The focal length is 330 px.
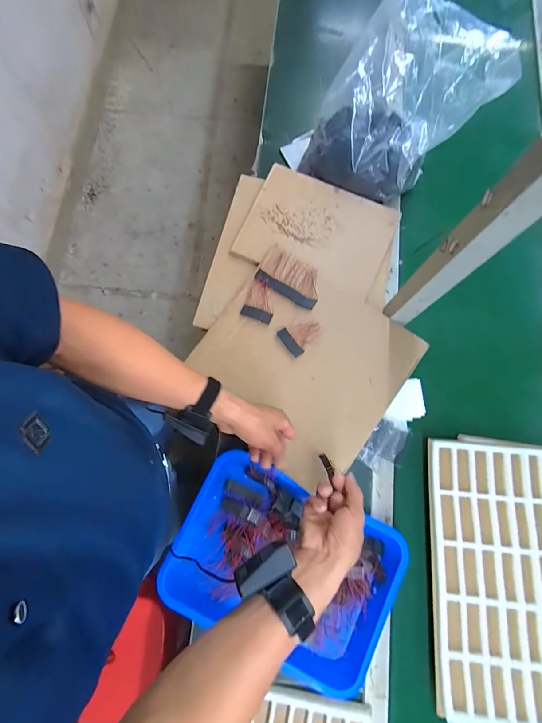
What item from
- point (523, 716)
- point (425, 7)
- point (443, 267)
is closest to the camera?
point (443, 267)

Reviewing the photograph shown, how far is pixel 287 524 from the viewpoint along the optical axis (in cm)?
58.0

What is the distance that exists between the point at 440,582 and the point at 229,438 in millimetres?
428

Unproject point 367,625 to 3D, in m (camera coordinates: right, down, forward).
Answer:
(0.161, 0.439, 0.555)

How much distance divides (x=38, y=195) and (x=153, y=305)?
0.612m

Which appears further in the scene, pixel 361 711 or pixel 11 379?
pixel 361 711

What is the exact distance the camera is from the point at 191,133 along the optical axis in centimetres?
165.7

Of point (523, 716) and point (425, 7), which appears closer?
point (523, 716)

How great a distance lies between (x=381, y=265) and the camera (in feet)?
2.167

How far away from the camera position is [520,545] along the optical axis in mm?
552

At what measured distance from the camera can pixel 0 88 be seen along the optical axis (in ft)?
3.763

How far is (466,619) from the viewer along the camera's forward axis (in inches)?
21.15

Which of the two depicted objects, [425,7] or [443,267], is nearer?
[443,267]

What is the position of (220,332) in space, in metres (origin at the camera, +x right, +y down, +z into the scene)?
(-0.097, -0.054, 0.635)

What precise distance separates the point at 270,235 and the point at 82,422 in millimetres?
542

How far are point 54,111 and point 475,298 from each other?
164.8 cm

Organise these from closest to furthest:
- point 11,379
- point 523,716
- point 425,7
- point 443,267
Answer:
1. point 11,379
2. point 443,267
3. point 523,716
4. point 425,7

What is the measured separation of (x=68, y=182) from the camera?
4.949ft

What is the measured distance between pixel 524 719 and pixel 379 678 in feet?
0.674

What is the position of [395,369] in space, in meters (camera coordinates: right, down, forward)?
(0.232, 0.014, 0.621)

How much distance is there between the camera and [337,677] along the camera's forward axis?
53.2 cm

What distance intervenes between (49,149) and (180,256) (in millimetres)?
653

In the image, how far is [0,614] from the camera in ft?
0.536
